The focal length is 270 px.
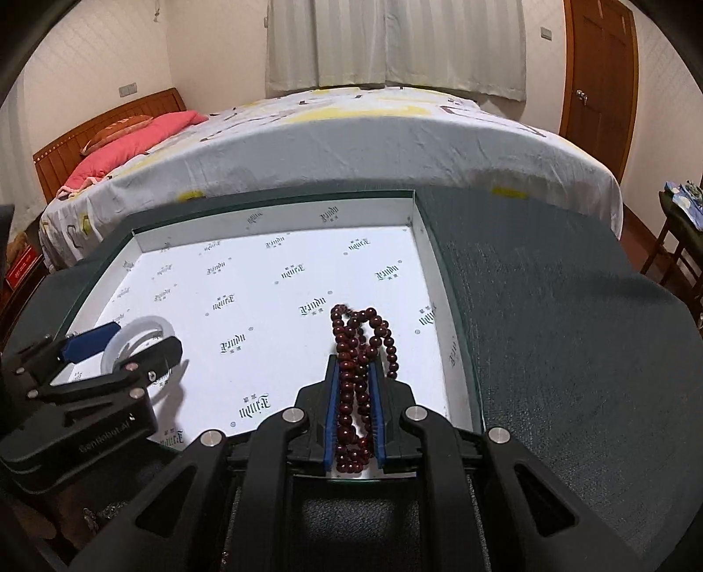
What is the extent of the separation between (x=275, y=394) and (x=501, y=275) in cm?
17.7

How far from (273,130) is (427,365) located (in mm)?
415

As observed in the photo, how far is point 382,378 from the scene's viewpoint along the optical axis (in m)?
0.10

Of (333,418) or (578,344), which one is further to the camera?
(578,344)

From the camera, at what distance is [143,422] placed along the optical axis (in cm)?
7.2

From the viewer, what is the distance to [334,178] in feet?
1.26

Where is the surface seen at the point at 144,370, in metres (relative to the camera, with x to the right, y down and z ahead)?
(-0.104, 0.037, 0.099)

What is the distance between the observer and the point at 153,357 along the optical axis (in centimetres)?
11.1

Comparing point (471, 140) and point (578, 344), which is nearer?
point (578, 344)

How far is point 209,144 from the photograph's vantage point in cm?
39.2

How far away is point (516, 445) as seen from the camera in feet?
0.19

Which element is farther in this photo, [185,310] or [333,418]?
[185,310]

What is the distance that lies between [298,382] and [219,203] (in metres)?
0.36

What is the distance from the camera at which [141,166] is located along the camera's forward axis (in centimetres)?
44.9

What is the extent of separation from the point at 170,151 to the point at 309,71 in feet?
4.24

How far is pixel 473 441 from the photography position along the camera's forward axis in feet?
0.23

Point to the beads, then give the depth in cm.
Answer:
[358,352], 12.9 cm

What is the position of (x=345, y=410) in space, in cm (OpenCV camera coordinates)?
(-0.4, 4.9, 10.9)
